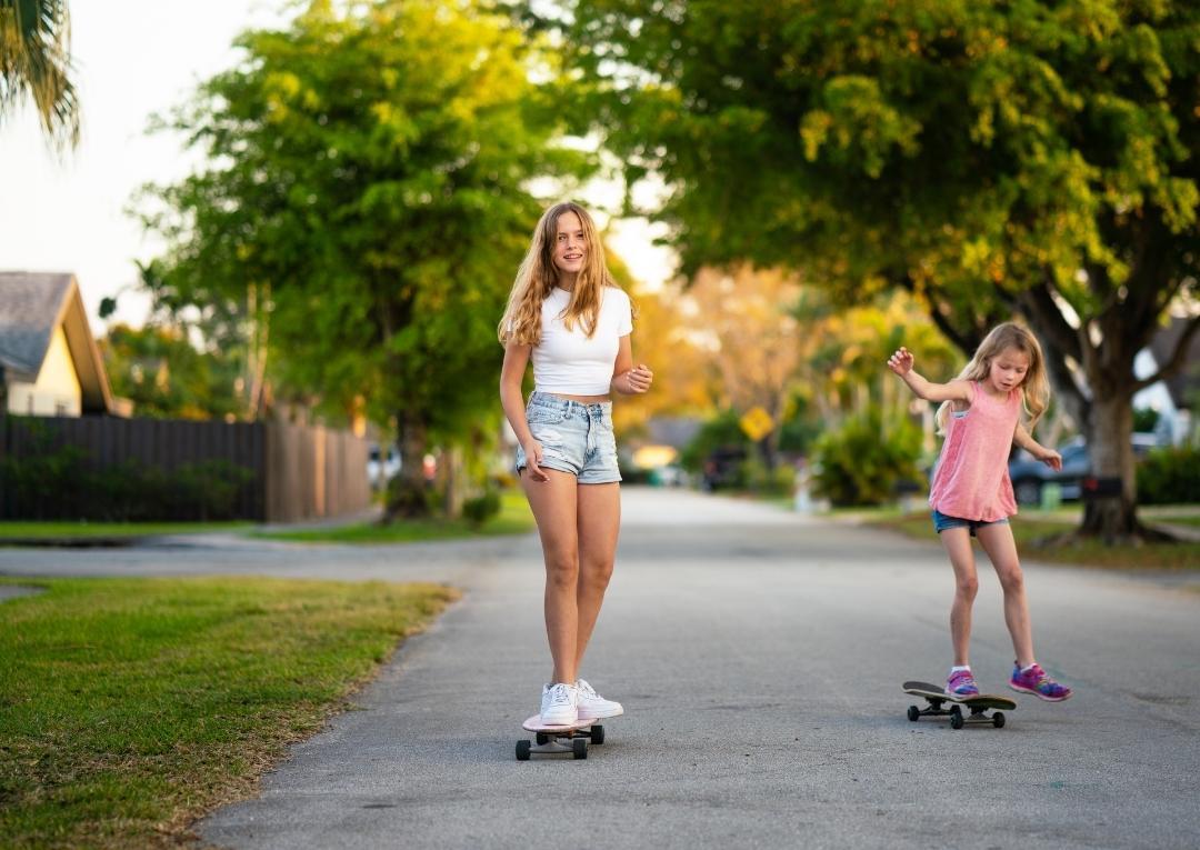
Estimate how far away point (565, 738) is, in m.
6.45
